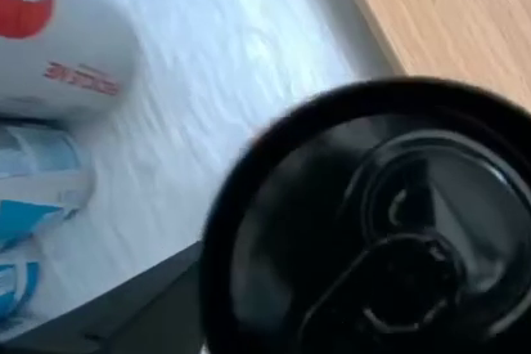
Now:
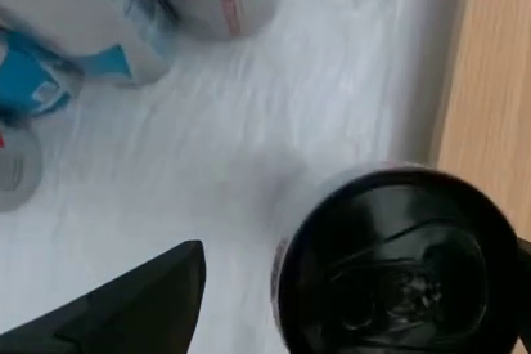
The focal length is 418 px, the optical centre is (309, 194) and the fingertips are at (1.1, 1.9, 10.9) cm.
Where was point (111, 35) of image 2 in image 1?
out of view
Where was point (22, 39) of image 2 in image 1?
out of view
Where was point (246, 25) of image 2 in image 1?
[119, 75]
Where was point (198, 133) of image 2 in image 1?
[164, 199]
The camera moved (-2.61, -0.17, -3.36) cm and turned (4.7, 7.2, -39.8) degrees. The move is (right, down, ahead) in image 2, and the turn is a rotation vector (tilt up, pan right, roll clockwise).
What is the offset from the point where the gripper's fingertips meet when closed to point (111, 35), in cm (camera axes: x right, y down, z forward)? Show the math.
In image 1: out of view, so can't triangulate
Depth ≈ 15.7 cm
Right of the camera = (x - centre x) · depth / focal length = (111 - 309) · 15.7 / 418 = -7.4 cm
Down from the camera = (y - centre y) · depth / focal length = (35 - 194) · 15.7 / 418 = -6.0 cm
From the fingertips = (right, down, depth) - fingertips = (-7.4, -6.0, 15.7) - (1.1, 1.9, 10.9) = (-8.5, -7.9, 4.8) cm
Would closing now pinch that exact spot? no
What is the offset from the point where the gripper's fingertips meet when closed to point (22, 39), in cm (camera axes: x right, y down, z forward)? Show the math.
In image 1: out of view, so can't triangulate
Depth ≈ 16.3 cm
Right of the camera = (x - centre x) · depth / focal length = (22 - 309) · 16.3 / 418 = -11.2 cm
Down from the camera = (y - centre y) · depth / focal length = (39 - 194) · 16.3 / 418 = -6.0 cm
From the fingertips = (right, down, depth) - fingertips = (-11.2, -6.0, 16.3) - (1.1, 1.9, 10.9) = (-12.3, -7.9, 5.4) cm
Would closing now pinch that exact spot? no
